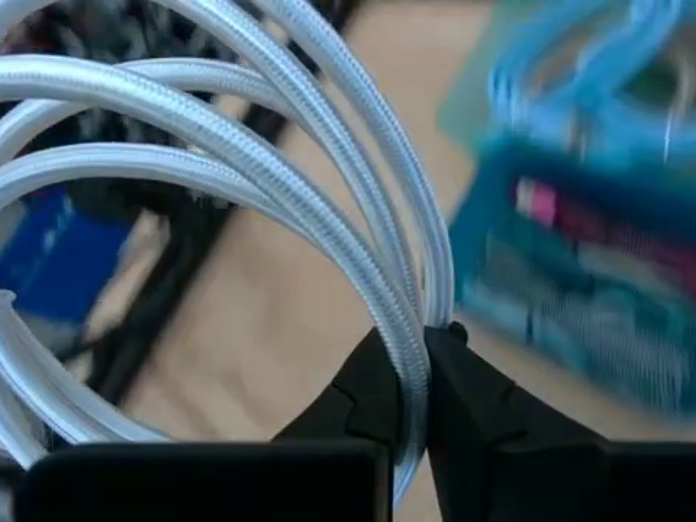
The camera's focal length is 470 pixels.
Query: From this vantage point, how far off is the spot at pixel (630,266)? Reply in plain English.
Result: About 31.2 cm from the camera.
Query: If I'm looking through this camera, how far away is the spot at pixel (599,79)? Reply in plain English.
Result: Roughly 31.1 cm.
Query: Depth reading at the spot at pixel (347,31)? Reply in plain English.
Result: Roughly 60.7 cm.
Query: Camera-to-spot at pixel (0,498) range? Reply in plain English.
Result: It's about 50.8 cm away.
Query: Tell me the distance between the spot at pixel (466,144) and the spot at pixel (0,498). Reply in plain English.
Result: They're about 60.8 cm apart.
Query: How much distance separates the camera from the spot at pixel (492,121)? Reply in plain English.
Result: About 38.9 cm.
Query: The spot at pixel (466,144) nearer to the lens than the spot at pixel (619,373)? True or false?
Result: false
